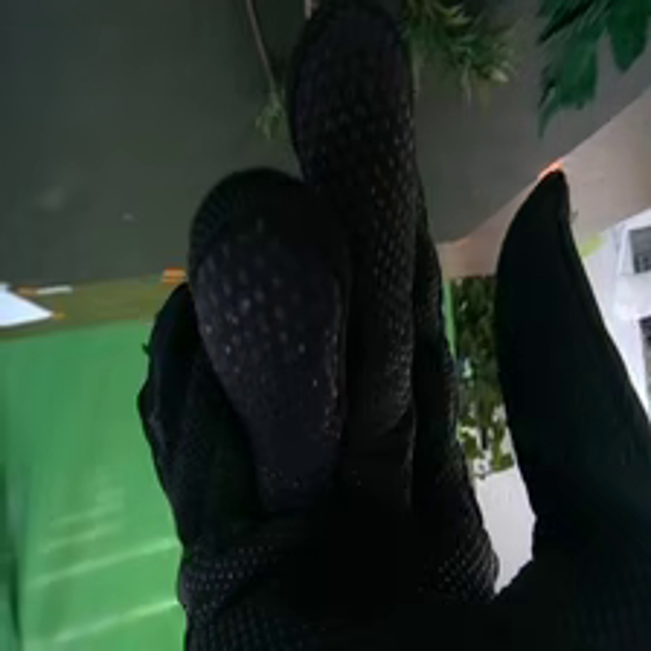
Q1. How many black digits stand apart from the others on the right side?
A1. One black digit stands apart on the right.

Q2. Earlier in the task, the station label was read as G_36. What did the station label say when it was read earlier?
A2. The station label was read as G_36.

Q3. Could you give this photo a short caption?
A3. Black textured fingers near green foliage

Q4. Checking: how far is the feathery green sprig at (469, 42) from my camera right now? Round it. Write numbers in words.
A4. Fourteen centimetres

Q5. So is the point at (486, 332) further from the camera than 650 centimetres, would you say? Write 1 for yes and 0 for no.
A5. 0

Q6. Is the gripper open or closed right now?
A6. Open, with the thumb apart

